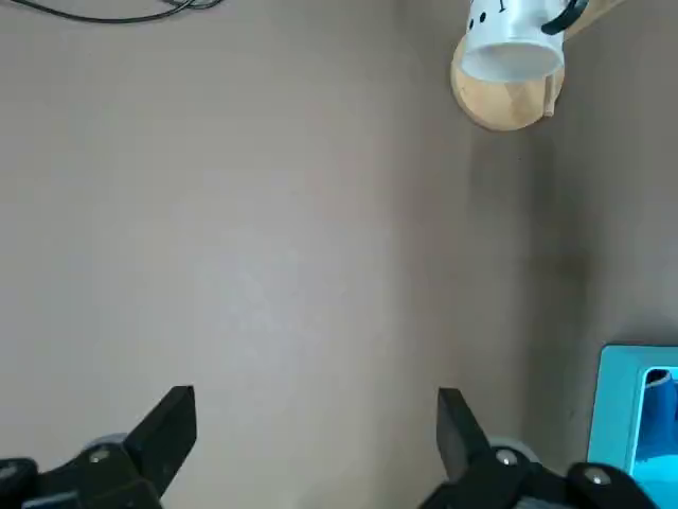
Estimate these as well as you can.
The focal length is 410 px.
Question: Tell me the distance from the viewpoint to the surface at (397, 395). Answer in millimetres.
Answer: 628 mm

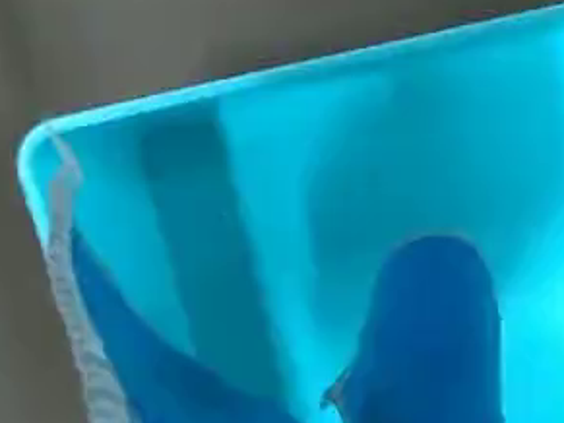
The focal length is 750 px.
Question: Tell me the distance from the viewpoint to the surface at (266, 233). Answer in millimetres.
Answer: 324 mm

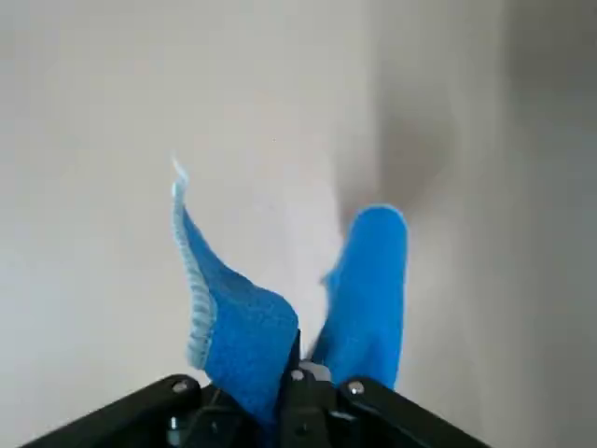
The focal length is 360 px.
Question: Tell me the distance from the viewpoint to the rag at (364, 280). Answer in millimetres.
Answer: 192 mm

